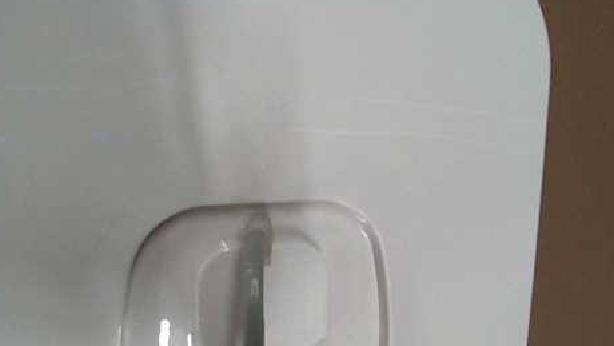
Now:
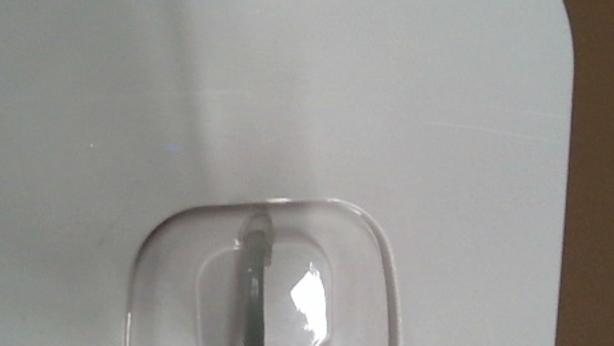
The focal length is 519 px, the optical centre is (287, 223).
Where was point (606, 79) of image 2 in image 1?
[584, 86]
